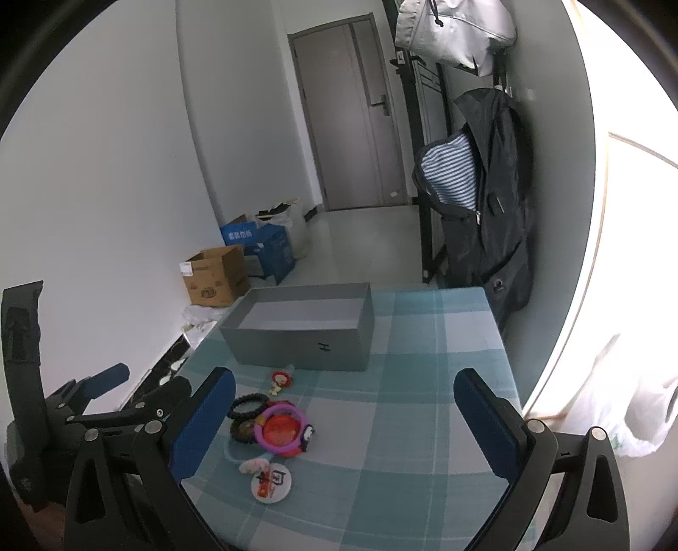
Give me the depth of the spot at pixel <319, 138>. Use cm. 219.3 cm.
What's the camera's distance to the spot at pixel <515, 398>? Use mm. 205 mm.
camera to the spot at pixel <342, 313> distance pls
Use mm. 360 mm.
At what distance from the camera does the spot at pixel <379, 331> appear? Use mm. 343 mm.
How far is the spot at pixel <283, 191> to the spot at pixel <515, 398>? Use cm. 211.4 cm.
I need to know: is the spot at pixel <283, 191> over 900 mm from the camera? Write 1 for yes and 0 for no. 1
